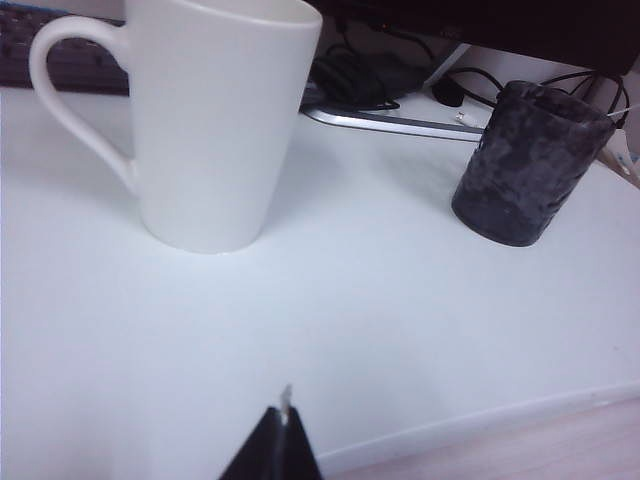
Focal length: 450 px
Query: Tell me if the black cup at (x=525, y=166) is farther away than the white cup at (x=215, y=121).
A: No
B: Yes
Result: B
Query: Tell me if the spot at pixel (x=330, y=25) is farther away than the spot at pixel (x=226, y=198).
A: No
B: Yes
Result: B
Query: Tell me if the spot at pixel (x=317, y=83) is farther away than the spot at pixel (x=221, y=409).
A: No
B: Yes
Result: B
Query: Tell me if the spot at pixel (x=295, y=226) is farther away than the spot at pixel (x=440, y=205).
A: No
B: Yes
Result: A
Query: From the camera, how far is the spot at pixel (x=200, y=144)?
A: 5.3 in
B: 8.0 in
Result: B
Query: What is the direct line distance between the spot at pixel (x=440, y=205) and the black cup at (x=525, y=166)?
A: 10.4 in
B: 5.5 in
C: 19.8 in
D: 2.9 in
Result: D
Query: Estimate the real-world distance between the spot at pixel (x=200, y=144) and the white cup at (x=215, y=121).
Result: 0.6 in
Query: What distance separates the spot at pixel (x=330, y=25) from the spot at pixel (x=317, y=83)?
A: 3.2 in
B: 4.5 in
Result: B
